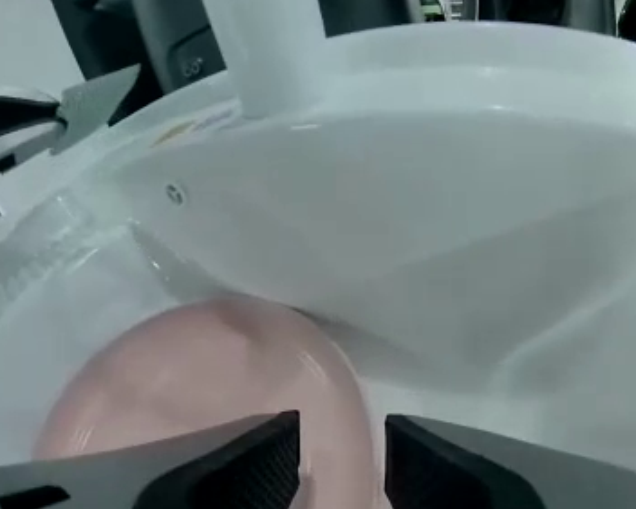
Question: Is it the surface at 378,237 or the plate near 172,394 that's closer to the camera?
Answer: The surface at 378,237

Question: Estimate depth: the surface at 279,457. (in centimetres) Roughly is fine. Spell it out.
Answer: Eight centimetres

Question: nearer the camera? the surface at 423,60 or the surface at 183,365
Answer: The surface at 423,60

